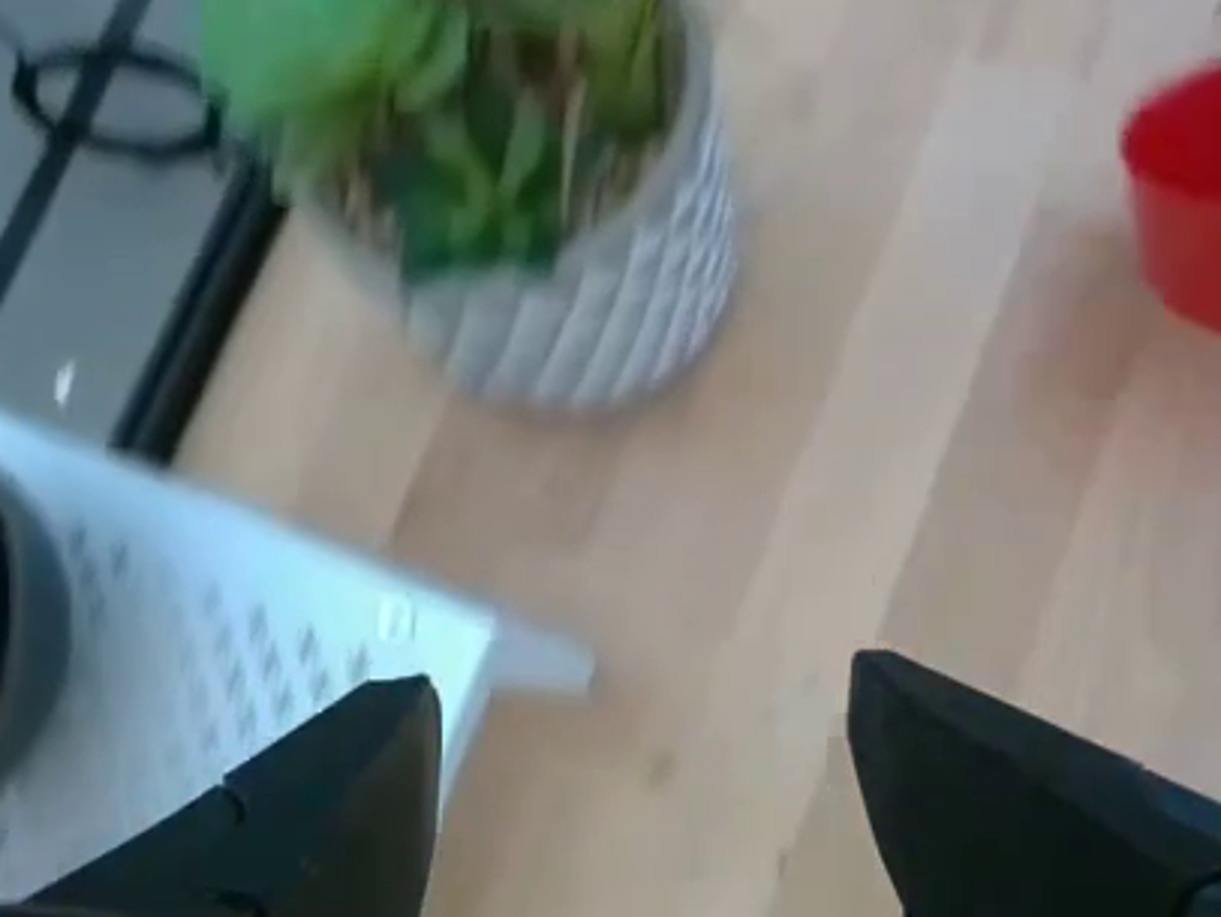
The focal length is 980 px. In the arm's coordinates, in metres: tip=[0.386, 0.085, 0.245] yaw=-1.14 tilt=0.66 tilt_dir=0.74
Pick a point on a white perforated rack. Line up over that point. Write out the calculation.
White perforated rack: at (181, 659)
Going straight down, the gripper lands at: (736, 757)
Error right in the picture: about -0.134 m
Error up in the picture: about 0.021 m
Picture right, in the arm's axes = (cos(yaw), sin(yaw)) = (cos(-1.14), sin(-1.14)) = (0.418, -0.909)
Picture up, in the arm's axes = (-sin(yaw), cos(yaw)) = (0.909, 0.418)
Move = error right * picture right + error up * picture up = -0.134 * (0.418, -0.909) + 0.021 * (0.909, 0.418) = (-0.037, 0.131) m
New position = tip + move = (0.386, 0.085) + (-0.037, 0.131) = (0.349, 0.216) m
Distance to move = sqrt((-0.037)^2 + 0.131^2) = 0.136 m
Lined up to begin with (within 0.02 m)? 0.136 >= 0.02, so no
